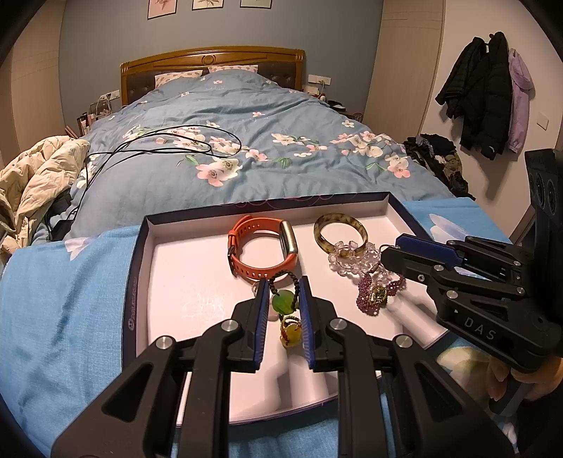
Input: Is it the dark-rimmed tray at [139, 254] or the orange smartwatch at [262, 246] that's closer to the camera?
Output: the dark-rimmed tray
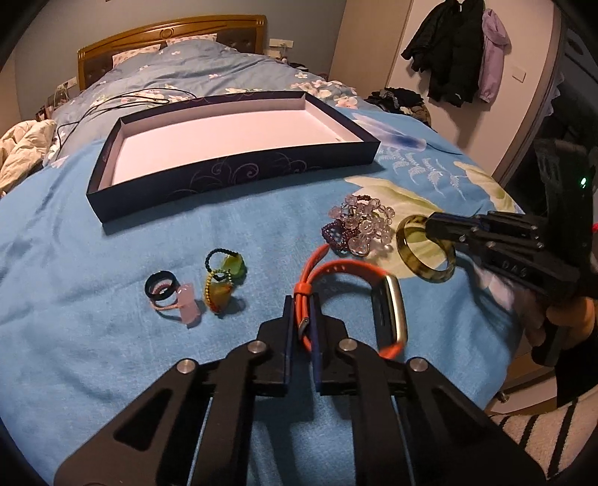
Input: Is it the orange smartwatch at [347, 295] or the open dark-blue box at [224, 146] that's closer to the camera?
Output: the orange smartwatch
